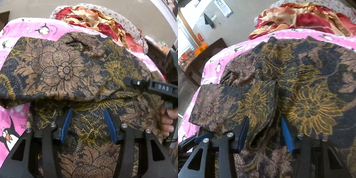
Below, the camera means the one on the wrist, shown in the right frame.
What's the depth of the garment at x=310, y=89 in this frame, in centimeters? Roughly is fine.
11

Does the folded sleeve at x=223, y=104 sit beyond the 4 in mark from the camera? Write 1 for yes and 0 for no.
1

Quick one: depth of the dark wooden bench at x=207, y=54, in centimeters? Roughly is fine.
117

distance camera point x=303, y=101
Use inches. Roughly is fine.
4

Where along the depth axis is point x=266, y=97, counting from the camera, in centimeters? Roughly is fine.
12

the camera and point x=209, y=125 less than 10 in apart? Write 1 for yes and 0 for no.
1

